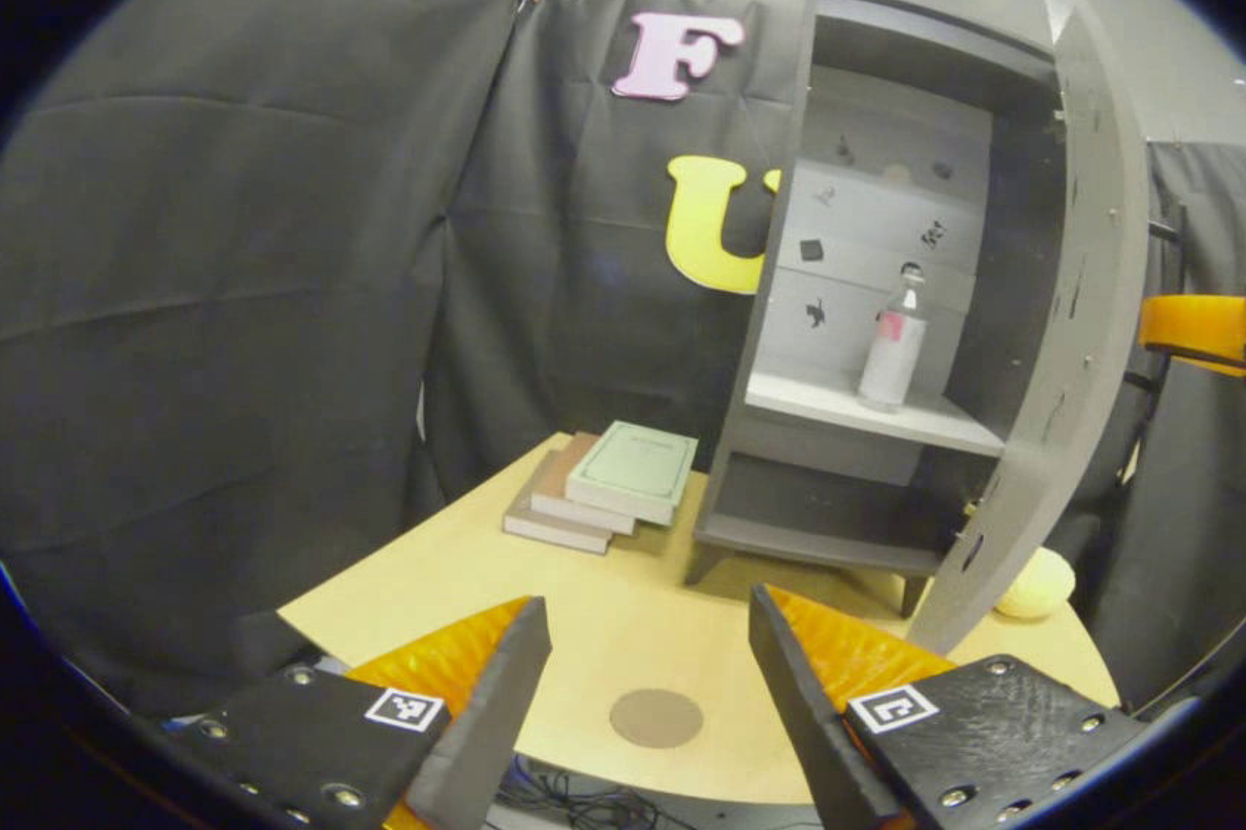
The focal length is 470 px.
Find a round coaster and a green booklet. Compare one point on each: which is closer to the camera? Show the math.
Round coaster: pixel (655, 714), depth ≈ 37.9 cm
Green booklet: pixel (628, 473), depth ≈ 72.3 cm
Comparison: 37.9 < 72.3
Answer: round coaster
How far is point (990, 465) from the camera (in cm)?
46.6
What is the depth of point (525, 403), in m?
1.096
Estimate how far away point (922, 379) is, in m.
0.719
